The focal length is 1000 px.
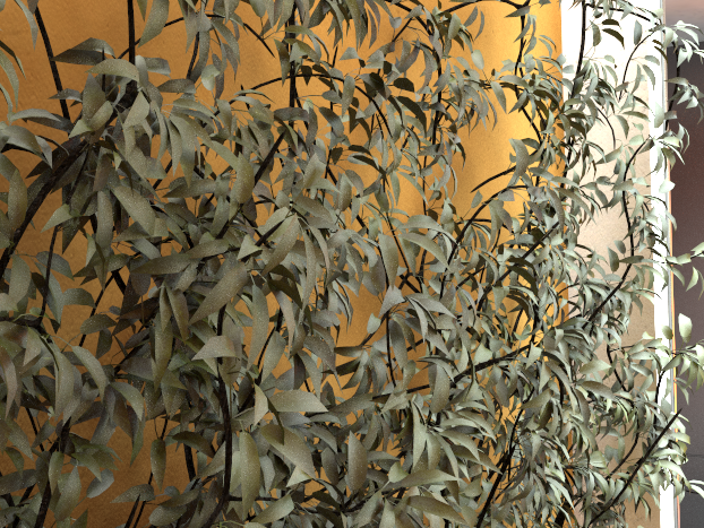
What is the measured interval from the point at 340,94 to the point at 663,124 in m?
1.79

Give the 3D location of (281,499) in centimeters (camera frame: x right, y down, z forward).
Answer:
(-8, 26, 110)

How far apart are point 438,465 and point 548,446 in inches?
16.9

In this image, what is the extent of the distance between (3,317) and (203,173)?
386mm

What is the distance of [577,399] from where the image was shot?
1.74 metres

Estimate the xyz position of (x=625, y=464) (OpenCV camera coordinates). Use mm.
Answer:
(774, 570, 2920)

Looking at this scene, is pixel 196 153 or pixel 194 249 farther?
pixel 196 153

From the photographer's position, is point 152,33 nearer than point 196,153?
Yes

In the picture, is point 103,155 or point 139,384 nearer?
point 103,155

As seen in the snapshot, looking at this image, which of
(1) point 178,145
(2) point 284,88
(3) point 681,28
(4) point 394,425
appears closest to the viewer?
(1) point 178,145

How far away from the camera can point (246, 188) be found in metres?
1.25

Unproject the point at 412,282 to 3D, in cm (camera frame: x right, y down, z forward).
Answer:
(14, 4, 230)

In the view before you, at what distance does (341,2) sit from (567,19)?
1.64m

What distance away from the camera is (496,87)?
6.97 feet

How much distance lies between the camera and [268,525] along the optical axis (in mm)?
1433

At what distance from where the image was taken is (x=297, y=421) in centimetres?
137

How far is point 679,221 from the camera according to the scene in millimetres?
6024

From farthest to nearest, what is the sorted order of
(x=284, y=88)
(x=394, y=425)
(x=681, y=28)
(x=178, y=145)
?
1. (x=681, y=28)
2. (x=284, y=88)
3. (x=394, y=425)
4. (x=178, y=145)

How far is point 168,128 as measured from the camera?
1.24 meters

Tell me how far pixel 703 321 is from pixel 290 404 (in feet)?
17.4

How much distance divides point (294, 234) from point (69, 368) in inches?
11.6

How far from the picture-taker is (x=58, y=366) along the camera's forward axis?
3.40 ft

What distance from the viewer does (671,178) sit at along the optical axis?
6.05 meters
